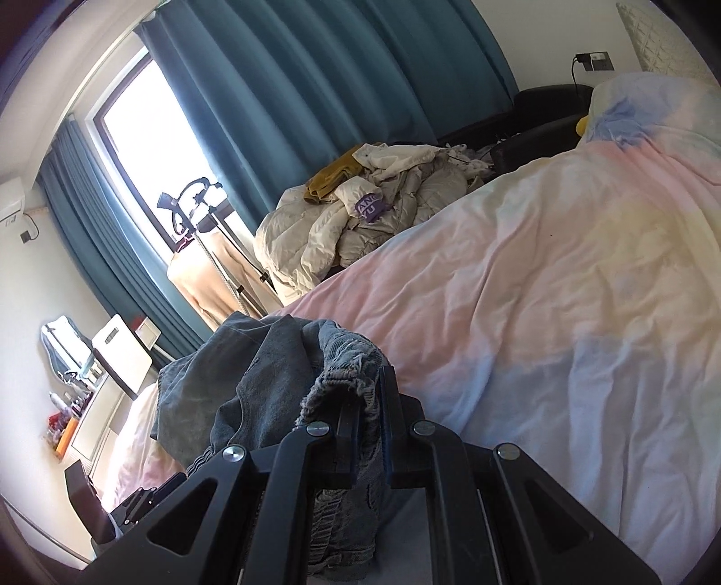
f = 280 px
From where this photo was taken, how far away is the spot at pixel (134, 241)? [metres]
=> 1.201 m, roughly.
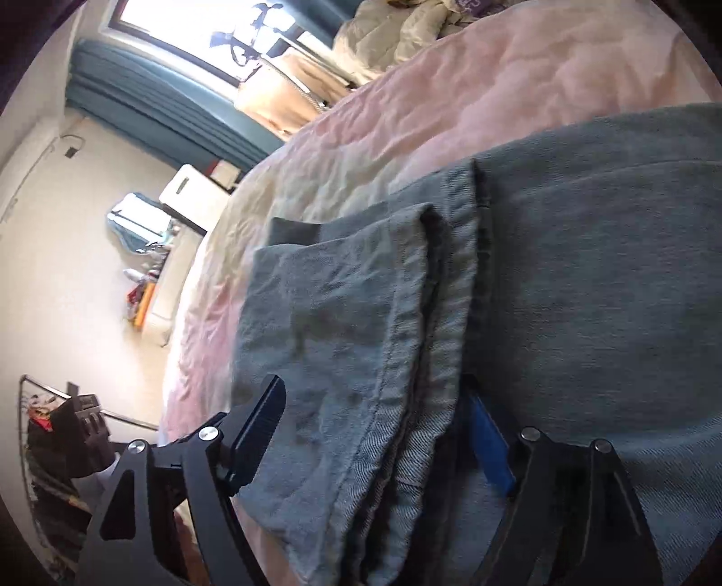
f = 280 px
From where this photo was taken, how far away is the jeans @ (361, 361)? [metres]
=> 0.126 m, roughly.
